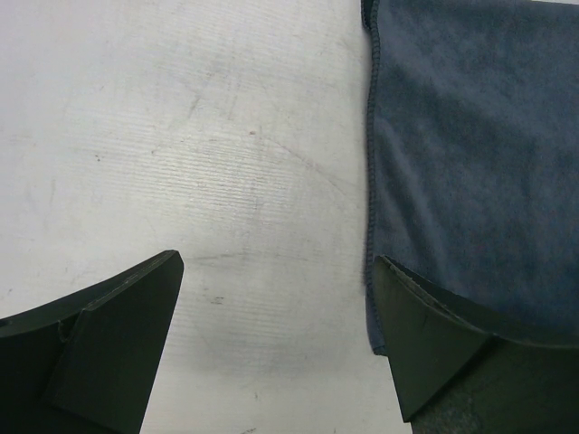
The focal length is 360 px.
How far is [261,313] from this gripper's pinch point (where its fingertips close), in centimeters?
13.7

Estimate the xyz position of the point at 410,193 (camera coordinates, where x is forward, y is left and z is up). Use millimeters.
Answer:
(293, -101, 23)

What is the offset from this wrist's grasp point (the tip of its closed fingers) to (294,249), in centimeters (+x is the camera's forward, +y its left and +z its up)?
(13.0, -1.0, -0.5)

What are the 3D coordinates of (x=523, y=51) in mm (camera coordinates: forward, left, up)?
(313, -210, 151)

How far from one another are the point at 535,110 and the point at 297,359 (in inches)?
11.83

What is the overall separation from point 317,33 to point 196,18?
0.311ft

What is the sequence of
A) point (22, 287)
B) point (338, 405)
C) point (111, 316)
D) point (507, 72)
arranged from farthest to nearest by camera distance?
point (507, 72)
point (338, 405)
point (22, 287)
point (111, 316)

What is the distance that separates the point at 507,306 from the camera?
0.308 meters

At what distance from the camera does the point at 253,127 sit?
0.274m

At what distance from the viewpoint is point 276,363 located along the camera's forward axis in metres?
0.276

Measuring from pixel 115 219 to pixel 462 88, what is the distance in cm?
30.1

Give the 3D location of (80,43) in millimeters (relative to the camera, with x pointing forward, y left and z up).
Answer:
(253, 150, 128)

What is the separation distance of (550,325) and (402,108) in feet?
0.771

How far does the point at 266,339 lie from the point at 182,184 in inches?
5.28

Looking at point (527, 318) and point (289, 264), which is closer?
point (289, 264)

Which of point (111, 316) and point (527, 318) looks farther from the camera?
point (527, 318)

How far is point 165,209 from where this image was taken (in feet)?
0.860

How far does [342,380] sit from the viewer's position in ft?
0.939

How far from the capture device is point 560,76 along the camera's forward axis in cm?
32.0

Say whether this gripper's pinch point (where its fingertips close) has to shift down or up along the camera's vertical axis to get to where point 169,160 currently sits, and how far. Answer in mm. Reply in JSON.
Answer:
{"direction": "up", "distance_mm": 62}

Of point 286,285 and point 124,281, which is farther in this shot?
point 286,285

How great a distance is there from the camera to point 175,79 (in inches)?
10.43

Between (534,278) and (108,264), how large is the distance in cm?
35.3

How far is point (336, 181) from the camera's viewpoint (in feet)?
0.937

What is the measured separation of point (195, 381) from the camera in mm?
265

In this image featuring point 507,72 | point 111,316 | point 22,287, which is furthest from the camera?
point 507,72

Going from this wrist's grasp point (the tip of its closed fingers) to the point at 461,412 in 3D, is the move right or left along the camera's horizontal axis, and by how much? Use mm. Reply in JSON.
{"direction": "right", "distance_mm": 41}
